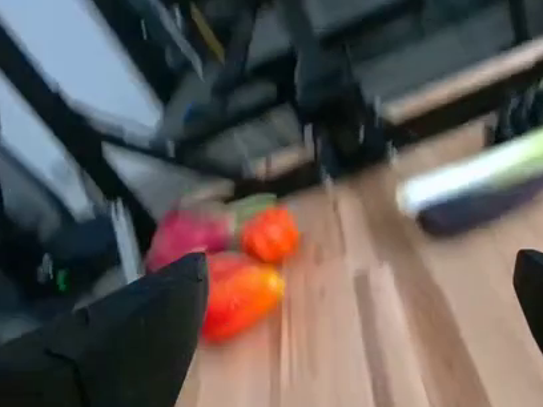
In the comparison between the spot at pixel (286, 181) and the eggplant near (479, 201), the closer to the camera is the eggplant near (479, 201).
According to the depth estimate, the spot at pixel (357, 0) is 0.999 m from the camera.
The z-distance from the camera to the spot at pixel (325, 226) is 0.585 m.
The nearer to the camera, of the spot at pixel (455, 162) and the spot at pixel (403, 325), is the spot at pixel (403, 325).
